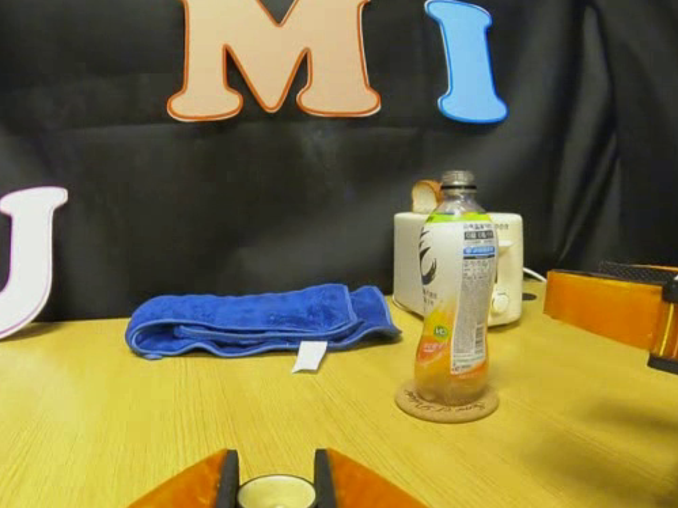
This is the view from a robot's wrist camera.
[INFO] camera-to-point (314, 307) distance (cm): 60
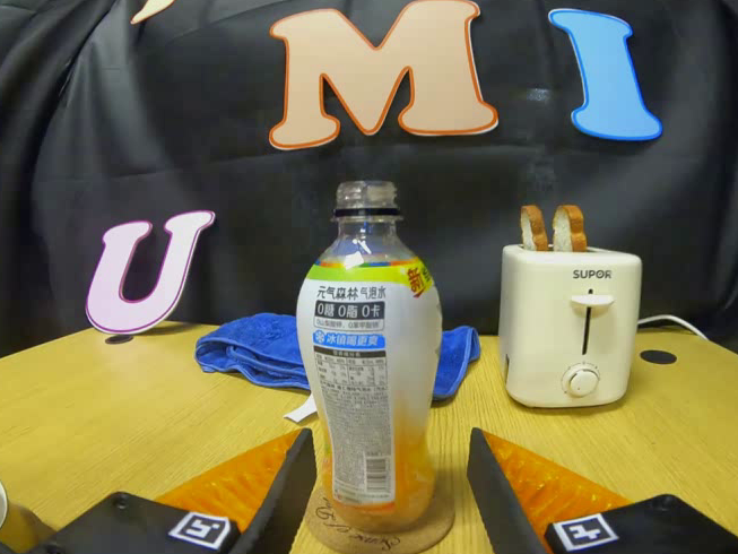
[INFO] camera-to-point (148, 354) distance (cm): 51
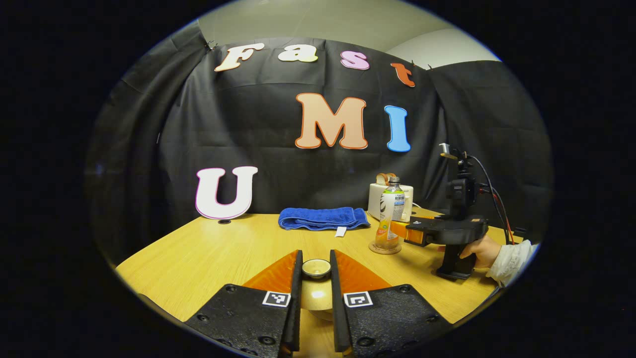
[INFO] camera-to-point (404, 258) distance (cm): 31
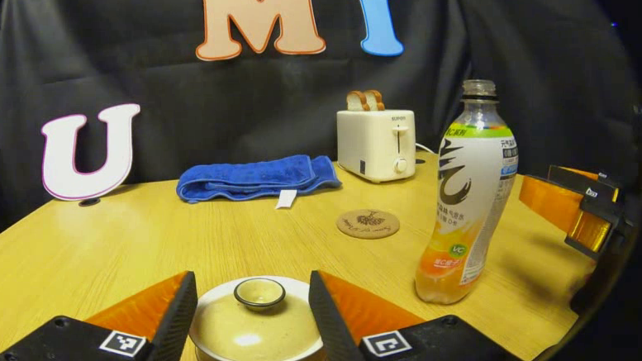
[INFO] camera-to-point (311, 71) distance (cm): 71
